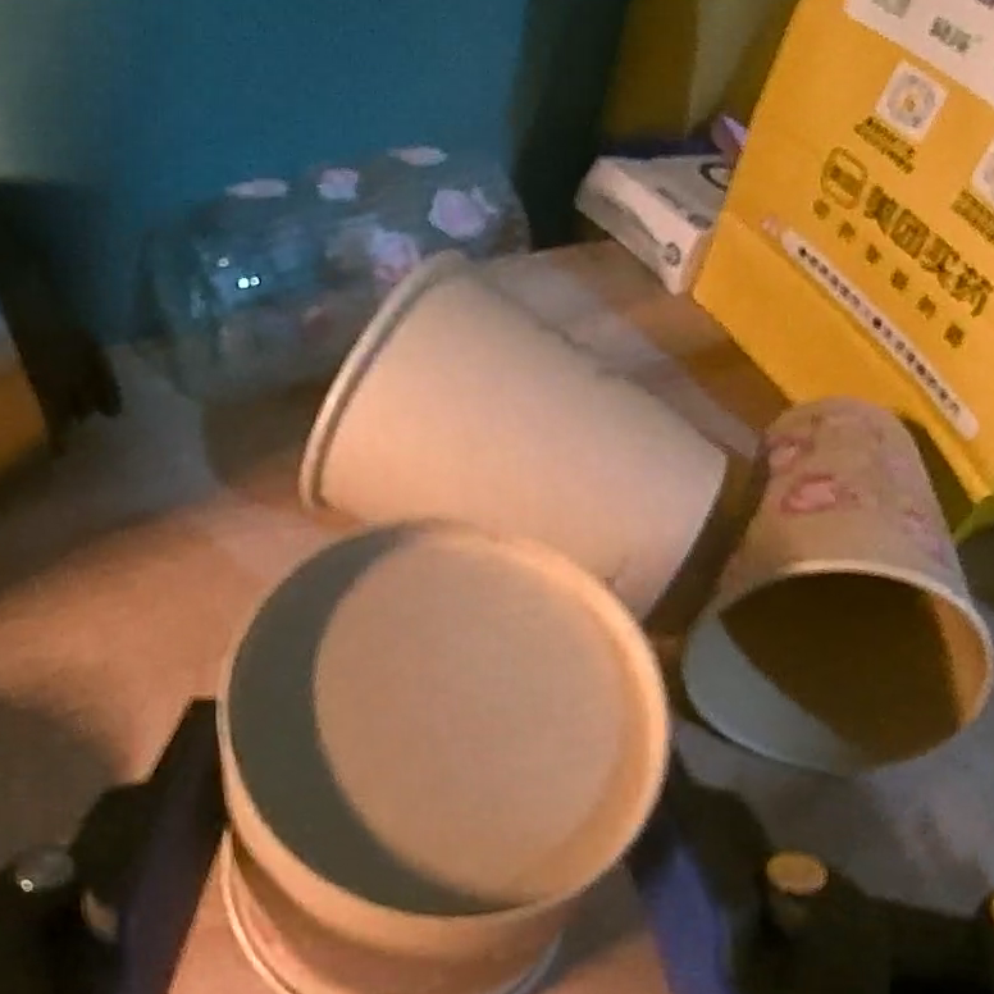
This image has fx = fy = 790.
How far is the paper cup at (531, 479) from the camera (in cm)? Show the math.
True size ≈ 8.4 cm
Opposite edges: (347, 356), (674, 574)
Size in pixels = √((674 - 347)² + (574 - 356)²) = 393 px
Depth = focal length × true size / size in pixels = 790 × 8.4 / 393 = 16.9 cm
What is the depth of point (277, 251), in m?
0.205
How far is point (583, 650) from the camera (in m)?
0.100
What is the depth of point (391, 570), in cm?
10.4
